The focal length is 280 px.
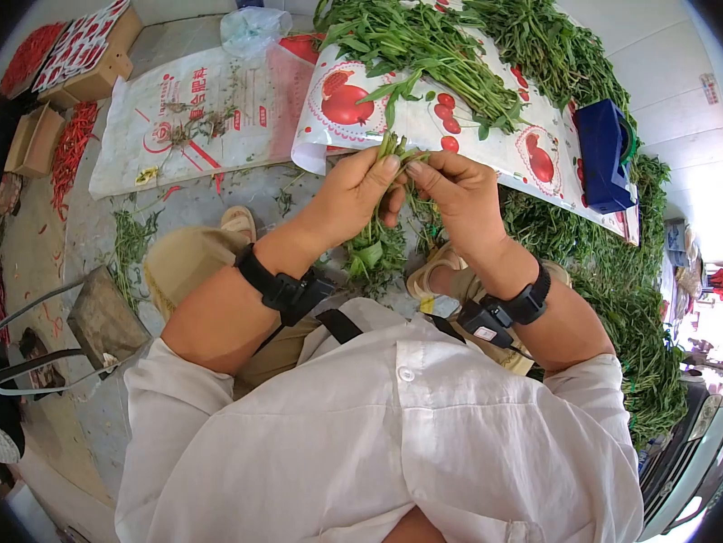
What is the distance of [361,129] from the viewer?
0.917 ft

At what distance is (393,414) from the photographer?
0.181m

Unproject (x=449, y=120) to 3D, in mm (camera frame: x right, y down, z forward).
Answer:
(112, -191, 300)

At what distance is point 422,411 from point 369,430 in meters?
0.040

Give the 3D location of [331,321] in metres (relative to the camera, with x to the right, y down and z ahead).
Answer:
(-0.044, 0.072, 0.396)

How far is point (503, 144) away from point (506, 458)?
14.43 inches

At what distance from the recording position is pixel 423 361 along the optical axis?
0.221 m

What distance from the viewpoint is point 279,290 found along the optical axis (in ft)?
0.808

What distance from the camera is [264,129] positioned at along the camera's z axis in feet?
2.364

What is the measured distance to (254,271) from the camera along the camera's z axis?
0.235 meters

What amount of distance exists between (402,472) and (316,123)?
329mm

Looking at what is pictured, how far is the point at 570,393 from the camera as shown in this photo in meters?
0.199

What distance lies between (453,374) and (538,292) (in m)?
0.115

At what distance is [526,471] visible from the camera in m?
0.121

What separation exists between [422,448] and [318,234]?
7.40 inches

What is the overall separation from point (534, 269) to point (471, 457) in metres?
0.175

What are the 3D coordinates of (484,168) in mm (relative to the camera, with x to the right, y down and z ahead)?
(108, -90, 213)

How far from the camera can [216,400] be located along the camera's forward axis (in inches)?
8.04
